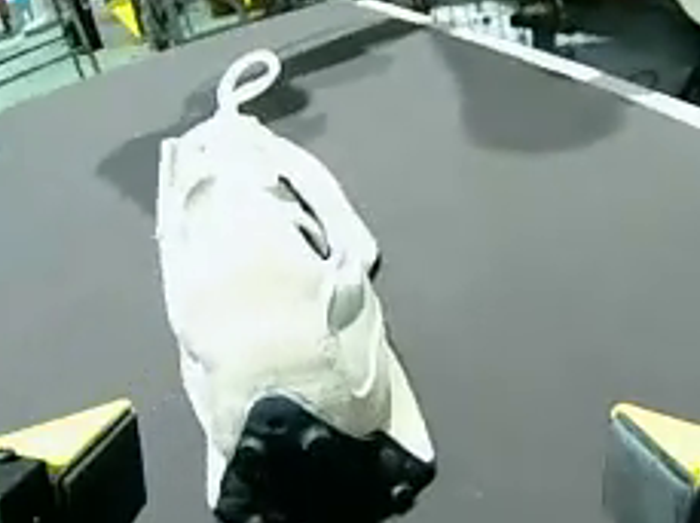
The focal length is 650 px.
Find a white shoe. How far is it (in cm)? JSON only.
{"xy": [319, 448], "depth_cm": 18.6}
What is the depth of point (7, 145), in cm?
73.4
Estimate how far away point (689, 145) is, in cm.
44.2
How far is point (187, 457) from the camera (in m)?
0.262
